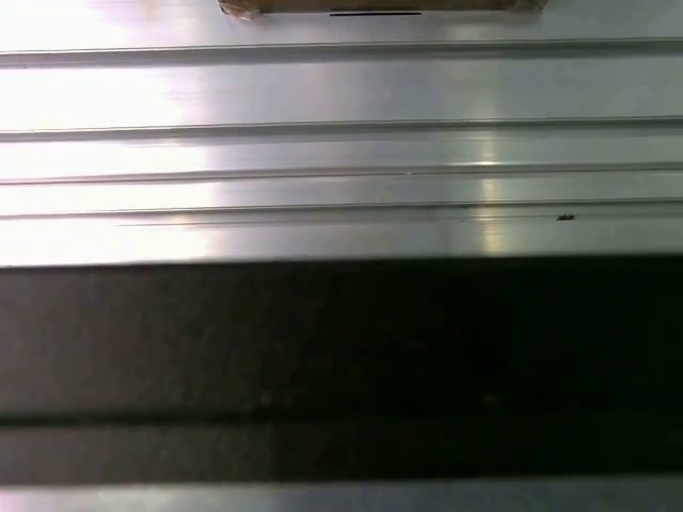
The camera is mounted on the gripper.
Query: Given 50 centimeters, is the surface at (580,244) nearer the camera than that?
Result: Yes
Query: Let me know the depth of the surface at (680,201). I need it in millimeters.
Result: 206 millimeters
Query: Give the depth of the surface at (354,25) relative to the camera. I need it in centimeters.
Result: 20.4 centimeters
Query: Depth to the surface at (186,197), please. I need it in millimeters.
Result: 205 millimeters
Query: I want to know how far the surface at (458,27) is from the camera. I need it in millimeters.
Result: 204 millimeters
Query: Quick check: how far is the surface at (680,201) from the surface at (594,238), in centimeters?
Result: 4.7 centimeters
